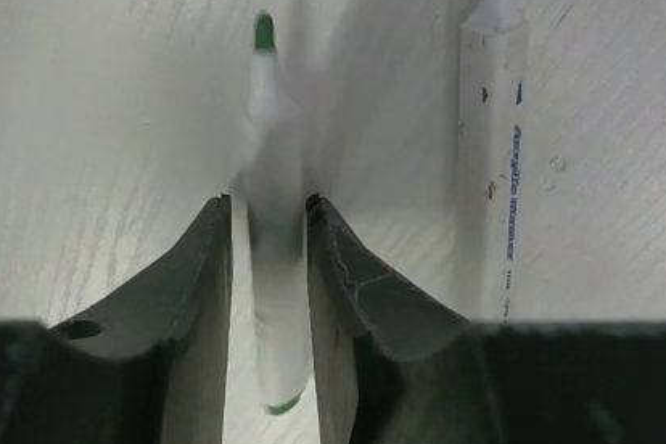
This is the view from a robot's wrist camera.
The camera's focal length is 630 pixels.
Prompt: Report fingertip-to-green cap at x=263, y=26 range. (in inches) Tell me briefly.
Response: My estimate: 1.7 inches.

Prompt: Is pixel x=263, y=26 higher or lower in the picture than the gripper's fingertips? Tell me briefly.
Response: Pixel x=263, y=26 is higher in the picture.

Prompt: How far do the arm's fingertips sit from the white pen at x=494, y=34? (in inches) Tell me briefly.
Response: approx 2.5 inches

